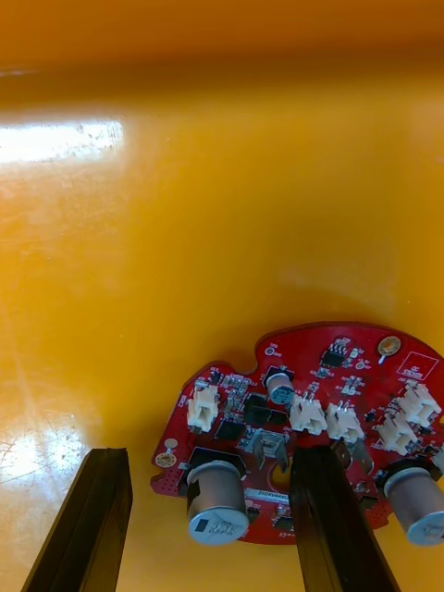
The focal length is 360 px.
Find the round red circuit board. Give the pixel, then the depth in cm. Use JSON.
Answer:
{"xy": [230, 415], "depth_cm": 9.7}

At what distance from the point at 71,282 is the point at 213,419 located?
0.05 m

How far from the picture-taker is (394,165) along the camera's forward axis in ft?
0.31

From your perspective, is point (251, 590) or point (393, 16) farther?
point (251, 590)

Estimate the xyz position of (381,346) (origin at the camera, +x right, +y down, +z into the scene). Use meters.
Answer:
(0.043, 0.015, 0.093)

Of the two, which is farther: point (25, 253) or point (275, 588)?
point (275, 588)

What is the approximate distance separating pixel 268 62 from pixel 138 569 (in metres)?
0.16

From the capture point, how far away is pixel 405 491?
0.11 metres

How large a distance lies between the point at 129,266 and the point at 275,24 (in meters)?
0.07

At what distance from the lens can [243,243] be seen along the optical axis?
0.10 m

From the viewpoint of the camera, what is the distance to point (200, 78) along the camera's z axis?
0.270 ft

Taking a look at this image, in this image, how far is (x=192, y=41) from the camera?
80mm

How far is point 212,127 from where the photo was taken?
3.38 inches

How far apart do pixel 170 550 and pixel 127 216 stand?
0.11 m

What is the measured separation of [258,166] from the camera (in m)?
0.09

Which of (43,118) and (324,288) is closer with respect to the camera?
(43,118)

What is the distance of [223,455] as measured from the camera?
0.10 meters

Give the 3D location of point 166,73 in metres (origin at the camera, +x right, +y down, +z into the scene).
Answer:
(-0.011, -0.048, 0.081)
